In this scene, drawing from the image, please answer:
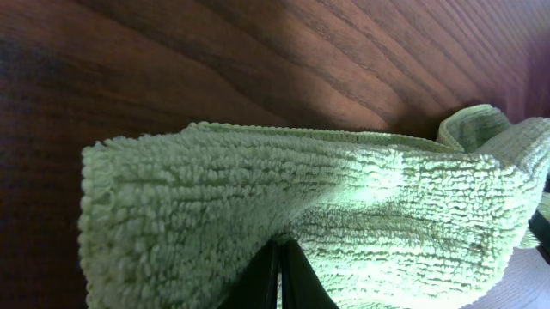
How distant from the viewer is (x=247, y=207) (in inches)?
3.23

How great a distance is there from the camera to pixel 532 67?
0.845ft

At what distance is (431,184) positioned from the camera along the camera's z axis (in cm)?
11.8

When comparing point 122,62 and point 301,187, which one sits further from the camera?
point 301,187

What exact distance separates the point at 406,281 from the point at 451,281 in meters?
0.024

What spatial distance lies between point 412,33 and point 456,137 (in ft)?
0.236

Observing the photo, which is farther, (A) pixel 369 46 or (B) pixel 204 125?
(A) pixel 369 46

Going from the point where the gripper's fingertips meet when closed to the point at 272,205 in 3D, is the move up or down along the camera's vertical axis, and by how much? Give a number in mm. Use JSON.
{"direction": "up", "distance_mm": 18}

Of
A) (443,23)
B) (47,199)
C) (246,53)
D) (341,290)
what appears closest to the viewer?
(47,199)

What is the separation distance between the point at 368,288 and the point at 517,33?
0.806 ft

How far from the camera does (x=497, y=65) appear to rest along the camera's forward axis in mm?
208

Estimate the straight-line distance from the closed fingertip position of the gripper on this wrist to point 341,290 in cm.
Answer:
3.7

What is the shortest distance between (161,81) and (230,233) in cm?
4.6

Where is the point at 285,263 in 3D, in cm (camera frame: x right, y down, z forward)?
(0.2, 3.1, 7.9)

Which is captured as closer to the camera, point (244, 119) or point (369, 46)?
point (244, 119)

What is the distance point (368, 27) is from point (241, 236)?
0.330 ft

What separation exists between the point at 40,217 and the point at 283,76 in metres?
0.079

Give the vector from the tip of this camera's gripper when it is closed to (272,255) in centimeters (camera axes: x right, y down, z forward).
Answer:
(0.0, -0.5, -1.5)

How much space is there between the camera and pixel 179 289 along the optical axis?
0.241 ft

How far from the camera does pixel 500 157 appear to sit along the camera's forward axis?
135 mm

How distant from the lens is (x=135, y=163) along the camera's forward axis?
66 mm

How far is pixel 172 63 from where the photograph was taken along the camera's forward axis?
0.076 metres

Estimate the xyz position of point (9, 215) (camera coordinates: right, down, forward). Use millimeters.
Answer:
(-59, 13, 61)

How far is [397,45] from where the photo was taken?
13.4 centimetres

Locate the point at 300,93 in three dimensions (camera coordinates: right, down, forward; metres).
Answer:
(0.008, -0.023, 0.103)

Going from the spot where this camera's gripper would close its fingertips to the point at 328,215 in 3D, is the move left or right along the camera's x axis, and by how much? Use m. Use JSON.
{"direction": "right", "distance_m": 0.020}

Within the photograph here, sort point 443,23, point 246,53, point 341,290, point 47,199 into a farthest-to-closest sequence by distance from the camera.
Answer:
1. point 443,23
2. point 341,290
3. point 246,53
4. point 47,199
